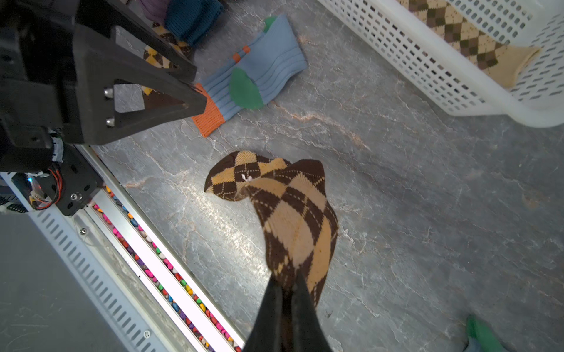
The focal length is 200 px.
> Estimate depth: pixel column 461, row 76. Report lengths in millimetres.
roughly 183 millimetres
> Could you tell me how far apart pixel column 347, row 196 and pixel column 364, row 213 really are (millimetres)?
roughly 31 millimetres
> How far from the camera would you say pixel column 209, row 250 is (millimetres)?
roughly 284 millimetres
> In three-dimensional space, how far apart are pixel column 183, row 257 and pixel column 461, row 76 (millimetres)?
roughly 382 millimetres
> Camera distance of pixel column 372, row 123 (millimetres)?
roughly 283 millimetres
> I need to know: is pixel column 347, row 196 over 400 millimetres from the camera? (yes/no)
no
